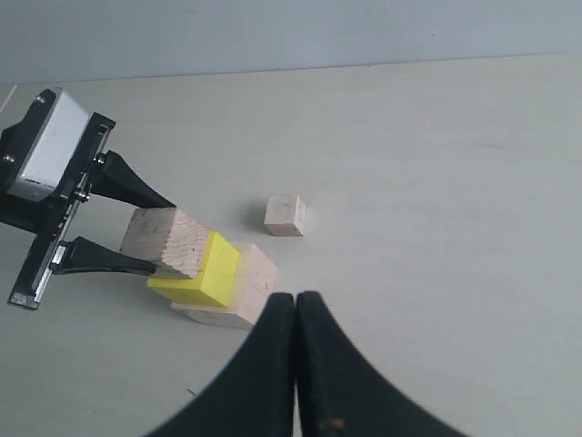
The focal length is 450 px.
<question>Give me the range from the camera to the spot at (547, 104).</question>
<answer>54.0 cm.</answer>
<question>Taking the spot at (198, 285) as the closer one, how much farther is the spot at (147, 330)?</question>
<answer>16.0 cm.</answer>
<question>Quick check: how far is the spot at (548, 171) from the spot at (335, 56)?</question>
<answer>32.9 cm.</answer>
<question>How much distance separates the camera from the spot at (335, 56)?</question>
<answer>66.6 cm.</answer>
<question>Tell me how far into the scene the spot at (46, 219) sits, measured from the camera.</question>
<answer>32.3 cm.</answer>
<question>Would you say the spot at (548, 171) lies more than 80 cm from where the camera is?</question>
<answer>No.</answer>
